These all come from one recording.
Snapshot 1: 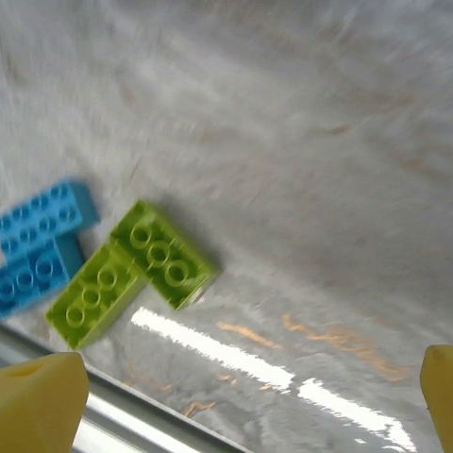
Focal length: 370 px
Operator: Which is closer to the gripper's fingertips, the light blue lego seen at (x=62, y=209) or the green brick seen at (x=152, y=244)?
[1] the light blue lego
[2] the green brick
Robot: 2
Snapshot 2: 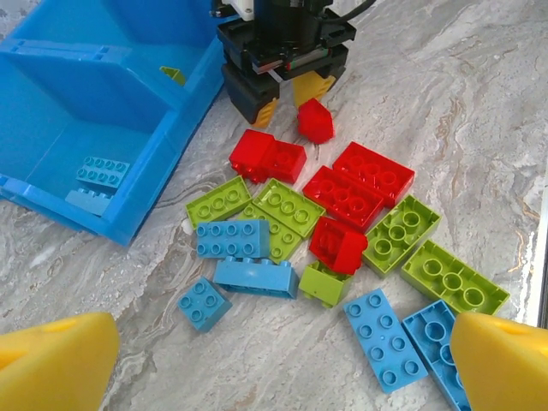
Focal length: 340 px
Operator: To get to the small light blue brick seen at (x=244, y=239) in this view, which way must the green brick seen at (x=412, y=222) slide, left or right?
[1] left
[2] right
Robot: 1
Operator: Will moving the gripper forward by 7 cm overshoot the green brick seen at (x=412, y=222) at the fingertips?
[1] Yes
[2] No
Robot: 2
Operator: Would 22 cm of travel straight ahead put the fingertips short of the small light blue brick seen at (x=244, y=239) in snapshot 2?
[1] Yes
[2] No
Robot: 2
